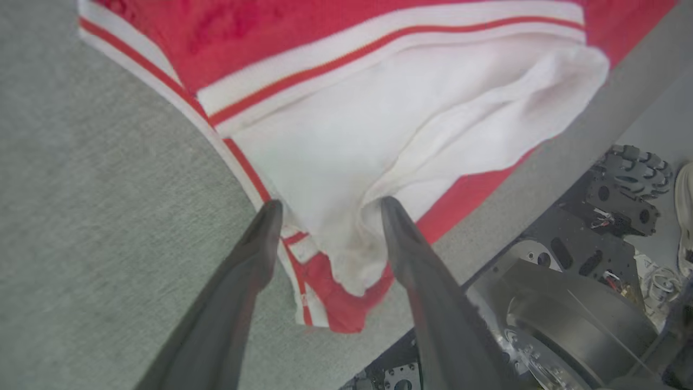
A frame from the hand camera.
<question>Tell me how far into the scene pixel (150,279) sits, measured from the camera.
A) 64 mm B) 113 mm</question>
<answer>B) 113 mm</answer>
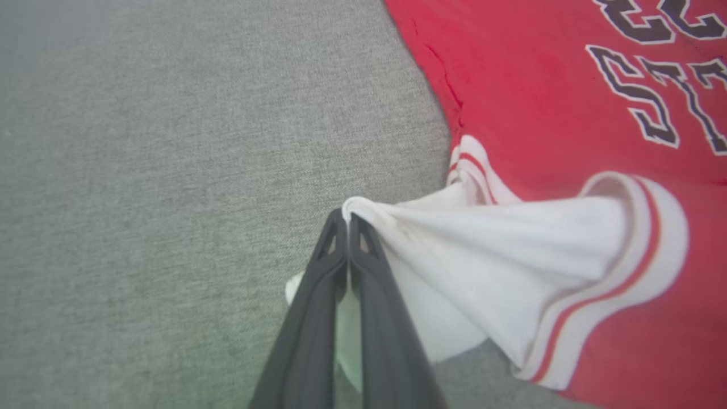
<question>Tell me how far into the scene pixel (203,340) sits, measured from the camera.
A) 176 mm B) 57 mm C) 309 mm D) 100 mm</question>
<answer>D) 100 mm</answer>
